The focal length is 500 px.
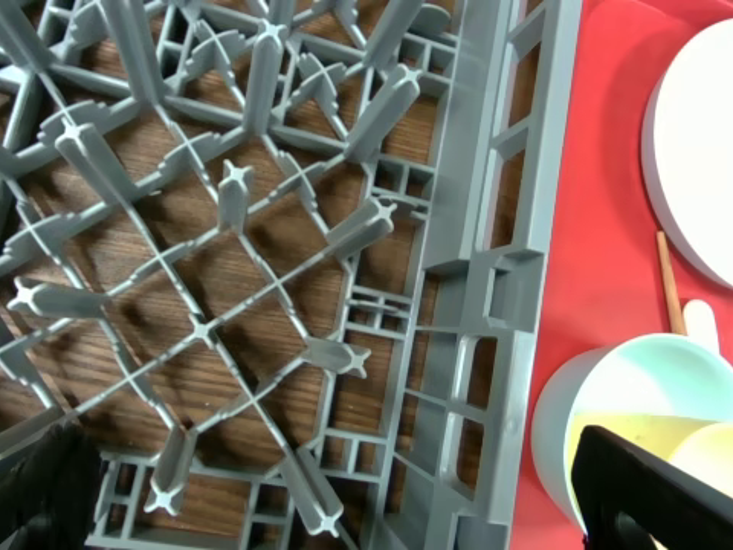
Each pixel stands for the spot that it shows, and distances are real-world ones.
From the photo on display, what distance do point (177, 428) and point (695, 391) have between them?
275 mm

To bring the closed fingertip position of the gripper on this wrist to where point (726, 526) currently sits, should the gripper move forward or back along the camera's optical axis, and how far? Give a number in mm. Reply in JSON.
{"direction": "back", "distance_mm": 33}

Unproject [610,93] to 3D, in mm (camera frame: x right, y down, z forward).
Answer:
(153, -114, 320)

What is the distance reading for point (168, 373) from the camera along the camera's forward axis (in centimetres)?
23.0

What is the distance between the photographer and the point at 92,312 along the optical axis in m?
0.194

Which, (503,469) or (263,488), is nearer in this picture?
(503,469)

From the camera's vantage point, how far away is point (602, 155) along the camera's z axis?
314 mm

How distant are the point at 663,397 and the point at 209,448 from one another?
256 mm

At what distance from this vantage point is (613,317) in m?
0.305

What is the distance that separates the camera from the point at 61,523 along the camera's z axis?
3.19 inches

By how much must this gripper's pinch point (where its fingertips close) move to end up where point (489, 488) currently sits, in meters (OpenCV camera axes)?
(0.048, 0.038, 0.074)

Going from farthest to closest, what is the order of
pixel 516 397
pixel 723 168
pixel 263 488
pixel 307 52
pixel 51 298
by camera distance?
pixel 723 168, pixel 307 52, pixel 263 488, pixel 516 397, pixel 51 298

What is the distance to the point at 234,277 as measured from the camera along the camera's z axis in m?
0.243

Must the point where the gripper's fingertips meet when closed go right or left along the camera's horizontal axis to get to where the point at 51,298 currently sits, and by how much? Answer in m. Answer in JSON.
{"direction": "left", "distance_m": 0.092}

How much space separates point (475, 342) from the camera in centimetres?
20.6

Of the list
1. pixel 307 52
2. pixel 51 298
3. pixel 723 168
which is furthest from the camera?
pixel 723 168

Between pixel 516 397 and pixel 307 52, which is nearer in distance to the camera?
pixel 516 397

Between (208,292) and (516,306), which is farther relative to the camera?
(208,292)

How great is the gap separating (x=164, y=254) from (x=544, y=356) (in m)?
0.213

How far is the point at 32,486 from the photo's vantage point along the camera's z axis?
0.073 meters

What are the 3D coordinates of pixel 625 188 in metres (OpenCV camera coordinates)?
(0.160, -0.054, 0.316)

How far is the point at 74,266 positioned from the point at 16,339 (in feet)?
0.141

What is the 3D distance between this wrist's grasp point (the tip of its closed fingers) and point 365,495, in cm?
17.1

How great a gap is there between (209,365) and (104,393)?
0.049 m

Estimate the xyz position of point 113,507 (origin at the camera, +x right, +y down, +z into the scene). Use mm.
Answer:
(-115, 106, 216)

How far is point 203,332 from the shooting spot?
0.730 feet

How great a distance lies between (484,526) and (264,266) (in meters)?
0.139
